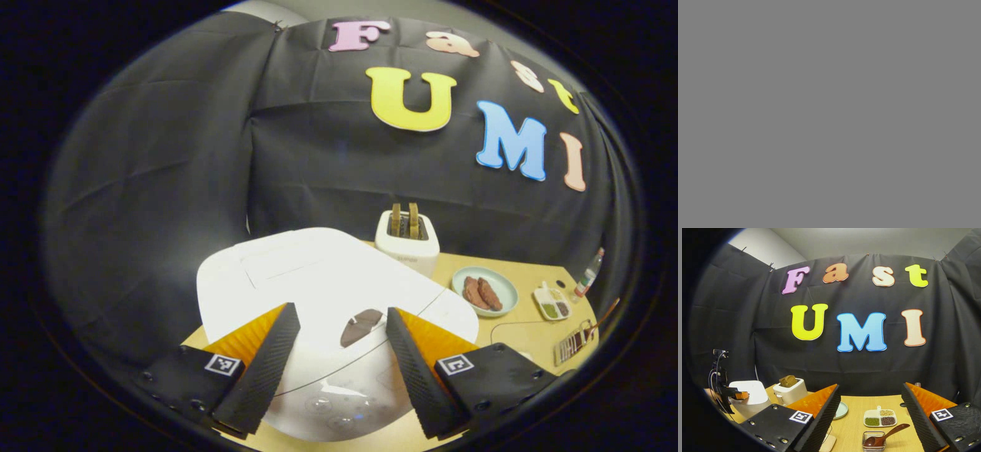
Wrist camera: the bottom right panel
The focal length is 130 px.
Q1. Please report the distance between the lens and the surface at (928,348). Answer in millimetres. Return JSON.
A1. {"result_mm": 659}

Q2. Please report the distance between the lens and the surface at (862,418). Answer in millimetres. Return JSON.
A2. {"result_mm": 480}

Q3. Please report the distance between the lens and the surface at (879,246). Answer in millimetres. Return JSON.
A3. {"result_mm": 1562}

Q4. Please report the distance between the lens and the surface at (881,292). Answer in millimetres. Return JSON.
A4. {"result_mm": 795}

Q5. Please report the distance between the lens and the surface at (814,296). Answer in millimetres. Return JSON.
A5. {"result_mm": 947}

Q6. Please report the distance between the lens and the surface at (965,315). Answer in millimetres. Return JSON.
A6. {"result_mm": 408}

